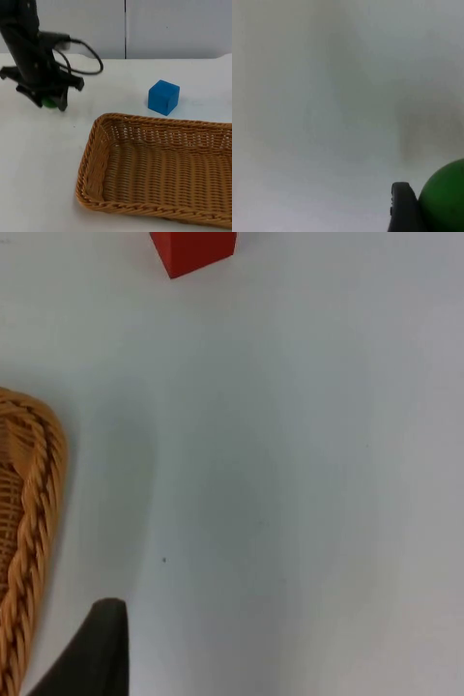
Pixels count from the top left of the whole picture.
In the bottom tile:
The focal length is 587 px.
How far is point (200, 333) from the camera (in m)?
0.404
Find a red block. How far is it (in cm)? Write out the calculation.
Pixel: (194, 249)
Edges: (158, 255), (230, 255)
Apparent size = 230 − 158 = 72 px
Physical size ≈ 5.1 cm
Distance from the camera = focal length × physical size / apparent size = 587 × 5.1 / 72 = 41.6 cm
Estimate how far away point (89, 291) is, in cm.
41.3
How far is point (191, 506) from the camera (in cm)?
37.3
